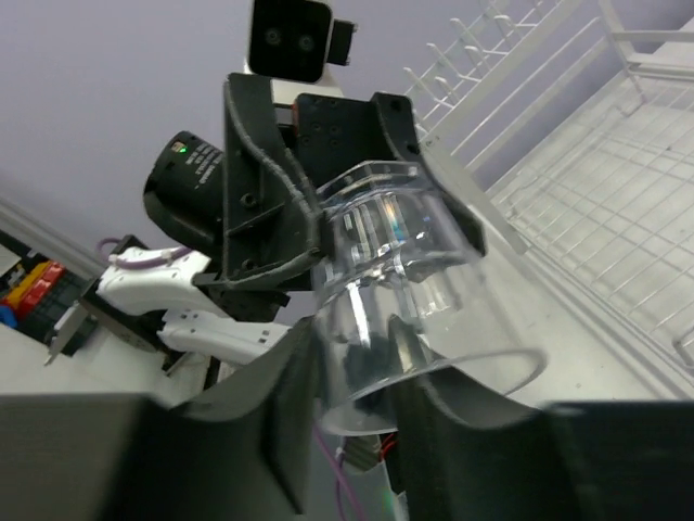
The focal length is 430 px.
**How distant is point <127, 185> from point <548, 217>?
(A) 29.8 cm
(B) 61.9 cm**
B

**Which object lies further away from the lens, point <183, 166> or point <253, 363>?
(A) point <183, 166>
(B) point <253, 363>**
A

**How much deeper does point <5, 268> sit in the image than point <127, 185>?
(A) 46.4 cm
(B) 21.3 cm
(C) 101.0 cm
(D) 219.9 cm**
D

